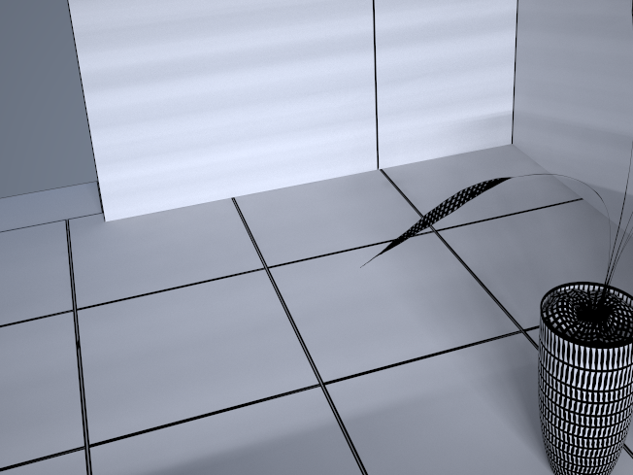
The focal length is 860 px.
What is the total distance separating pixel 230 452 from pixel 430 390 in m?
0.54

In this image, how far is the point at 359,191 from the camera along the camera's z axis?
3.27 m

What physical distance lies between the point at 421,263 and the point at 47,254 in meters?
1.28

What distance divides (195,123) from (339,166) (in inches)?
23.8

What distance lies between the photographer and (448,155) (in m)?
3.49

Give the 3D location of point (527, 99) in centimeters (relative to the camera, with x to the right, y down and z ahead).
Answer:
(84, -55, 335)

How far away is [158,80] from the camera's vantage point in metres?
2.97

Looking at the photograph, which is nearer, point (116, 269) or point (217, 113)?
point (116, 269)

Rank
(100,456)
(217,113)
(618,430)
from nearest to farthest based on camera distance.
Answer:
(618,430)
(100,456)
(217,113)

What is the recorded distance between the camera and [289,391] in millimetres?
2334

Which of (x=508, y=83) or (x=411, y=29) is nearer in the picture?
(x=411, y=29)

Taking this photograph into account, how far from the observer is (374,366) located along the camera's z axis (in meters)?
2.40

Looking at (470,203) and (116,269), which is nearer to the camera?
(116,269)

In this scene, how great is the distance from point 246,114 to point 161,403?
120cm

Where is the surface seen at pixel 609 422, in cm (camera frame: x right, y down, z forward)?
(61, 38, 184)

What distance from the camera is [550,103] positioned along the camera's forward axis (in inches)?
125

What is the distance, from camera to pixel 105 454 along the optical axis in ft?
7.18

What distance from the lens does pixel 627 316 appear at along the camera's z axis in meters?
1.82

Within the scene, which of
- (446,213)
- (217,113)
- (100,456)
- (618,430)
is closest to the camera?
(446,213)

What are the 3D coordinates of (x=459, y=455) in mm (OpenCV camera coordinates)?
(340, 508, 2108)

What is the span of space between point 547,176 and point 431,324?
3.46 ft

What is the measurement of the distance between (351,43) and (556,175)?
0.94 m

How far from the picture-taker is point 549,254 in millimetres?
2817
